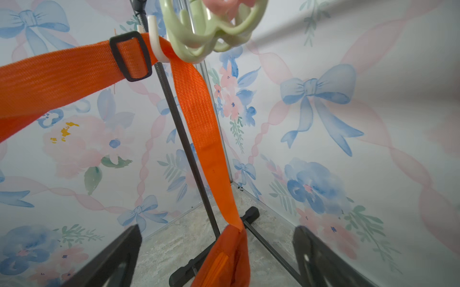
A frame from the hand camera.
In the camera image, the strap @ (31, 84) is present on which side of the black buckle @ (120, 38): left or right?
left
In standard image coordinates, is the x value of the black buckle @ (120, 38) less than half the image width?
yes
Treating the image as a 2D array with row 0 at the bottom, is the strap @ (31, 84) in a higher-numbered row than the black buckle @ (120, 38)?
no
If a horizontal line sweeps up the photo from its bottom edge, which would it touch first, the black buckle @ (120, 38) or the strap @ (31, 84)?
the strap
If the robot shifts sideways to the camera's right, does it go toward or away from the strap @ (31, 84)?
away from
